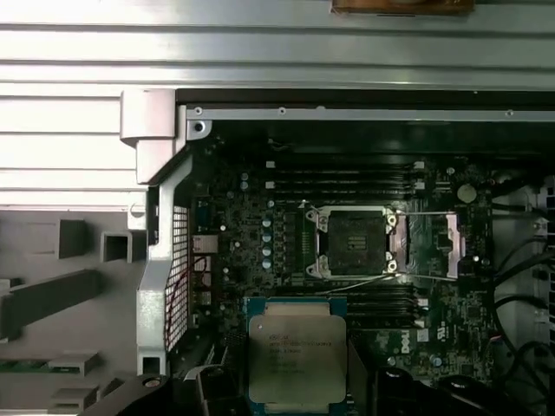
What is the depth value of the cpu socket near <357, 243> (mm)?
350 mm
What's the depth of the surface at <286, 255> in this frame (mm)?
347 mm
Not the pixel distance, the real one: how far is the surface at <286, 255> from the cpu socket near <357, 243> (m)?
0.073 m
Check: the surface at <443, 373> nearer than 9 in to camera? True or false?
False
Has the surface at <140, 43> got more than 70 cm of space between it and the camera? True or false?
False
